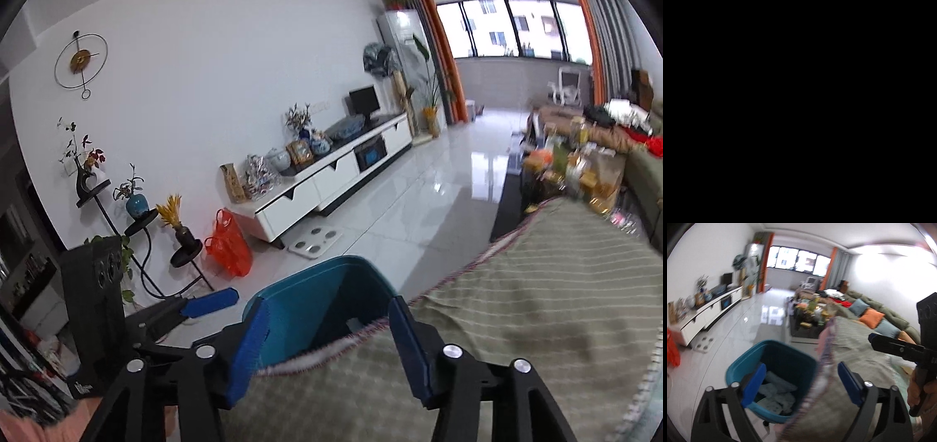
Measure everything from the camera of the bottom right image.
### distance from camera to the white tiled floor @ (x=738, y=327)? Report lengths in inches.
53.7 in.

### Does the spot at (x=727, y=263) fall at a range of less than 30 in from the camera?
No.

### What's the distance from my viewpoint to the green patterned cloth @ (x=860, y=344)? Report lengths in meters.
0.274 m.

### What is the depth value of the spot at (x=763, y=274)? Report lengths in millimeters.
2800 mm.

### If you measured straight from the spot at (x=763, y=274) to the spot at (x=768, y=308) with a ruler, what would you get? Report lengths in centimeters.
159.4 cm.

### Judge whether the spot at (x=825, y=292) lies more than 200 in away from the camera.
No.

